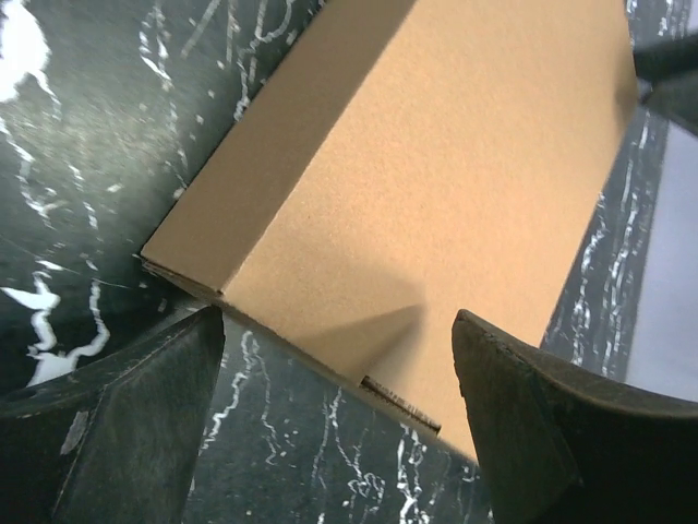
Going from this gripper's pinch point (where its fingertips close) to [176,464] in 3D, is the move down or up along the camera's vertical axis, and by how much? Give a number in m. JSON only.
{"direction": "down", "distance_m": 0.031}

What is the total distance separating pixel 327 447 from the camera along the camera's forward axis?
0.226m

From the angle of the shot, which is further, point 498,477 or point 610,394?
point 498,477

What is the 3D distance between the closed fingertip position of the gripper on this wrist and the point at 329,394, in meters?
0.086

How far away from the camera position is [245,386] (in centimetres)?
18.5

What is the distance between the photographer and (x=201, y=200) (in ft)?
0.465

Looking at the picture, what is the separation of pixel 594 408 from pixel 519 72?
0.503 feet

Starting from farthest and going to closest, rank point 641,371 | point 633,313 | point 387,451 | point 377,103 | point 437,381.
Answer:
point 641,371 → point 633,313 → point 387,451 → point 437,381 → point 377,103

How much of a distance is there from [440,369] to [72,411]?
0.133 metres

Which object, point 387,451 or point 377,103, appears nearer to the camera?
point 377,103

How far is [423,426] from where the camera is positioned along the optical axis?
171 millimetres

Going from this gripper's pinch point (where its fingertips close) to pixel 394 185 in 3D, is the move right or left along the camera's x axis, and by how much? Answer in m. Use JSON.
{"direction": "right", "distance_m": 0.019}

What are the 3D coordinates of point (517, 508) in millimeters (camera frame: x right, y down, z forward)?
(39, 53, 93)

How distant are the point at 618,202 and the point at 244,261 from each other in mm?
515

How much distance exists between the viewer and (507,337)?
0.113 meters

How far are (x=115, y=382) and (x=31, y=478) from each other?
2.3 centimetres

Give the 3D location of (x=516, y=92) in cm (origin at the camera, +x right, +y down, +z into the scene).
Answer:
(7.2, -7.1, 17.6)

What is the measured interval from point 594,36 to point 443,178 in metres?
0.146

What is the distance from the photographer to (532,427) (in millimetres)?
86

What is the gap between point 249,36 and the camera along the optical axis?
0.161m

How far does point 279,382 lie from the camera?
0.648 ft

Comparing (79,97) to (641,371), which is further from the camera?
(641,371)

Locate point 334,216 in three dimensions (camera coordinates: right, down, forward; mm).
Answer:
(-2, -14, 124)

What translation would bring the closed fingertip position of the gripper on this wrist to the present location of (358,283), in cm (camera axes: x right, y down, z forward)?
(0.7, -1.3, -1.5)

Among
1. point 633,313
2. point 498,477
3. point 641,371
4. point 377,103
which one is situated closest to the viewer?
point 498,477

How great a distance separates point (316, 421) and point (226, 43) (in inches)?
6.89

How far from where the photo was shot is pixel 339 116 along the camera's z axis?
0.395 ft
